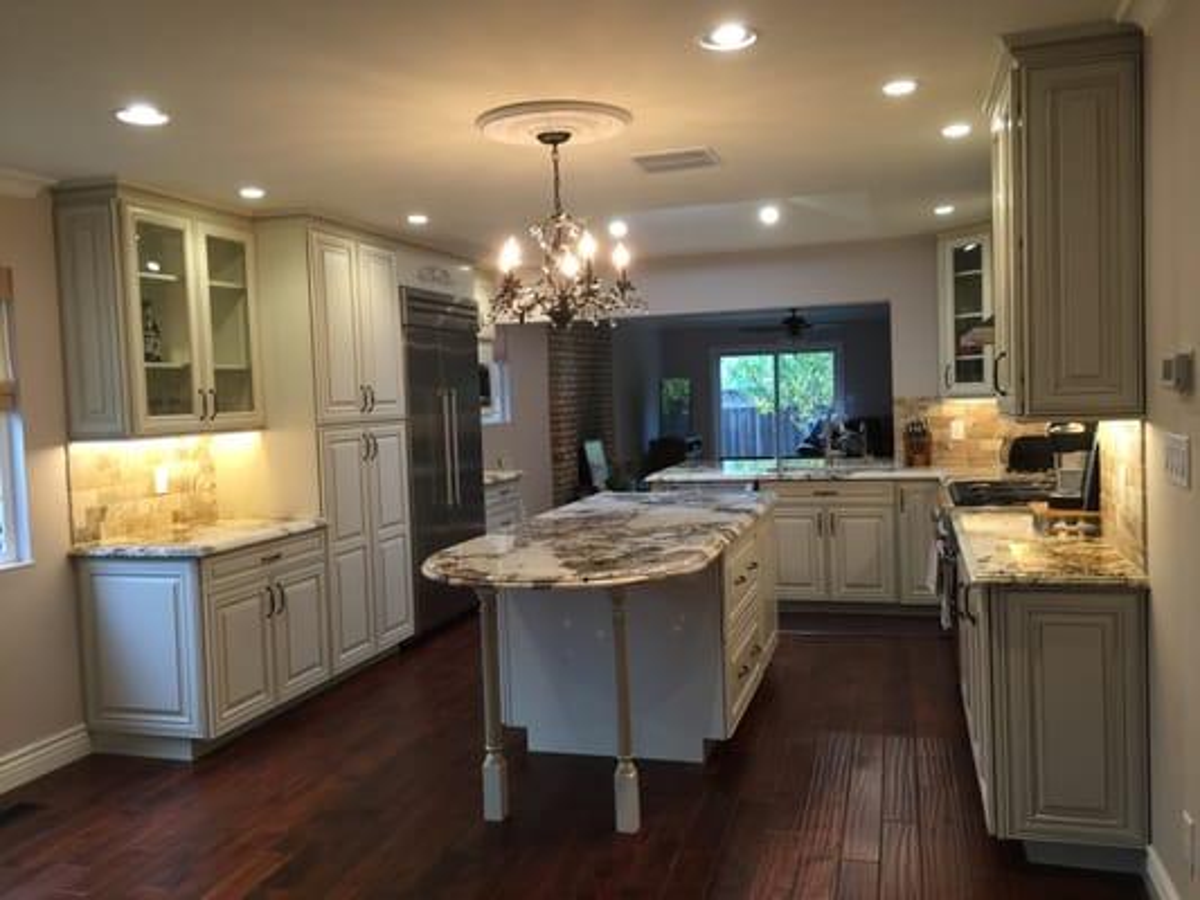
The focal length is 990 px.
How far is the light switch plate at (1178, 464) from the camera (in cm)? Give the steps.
Edge pixels: (1177, 433), (1177, 486)
True span: about 12.9 cm
Span in pixels = 486 - 433 = 53 px
Distance = focal length * true span / span in pixels = 990 * 12.9 / 53 = 241.0 cm
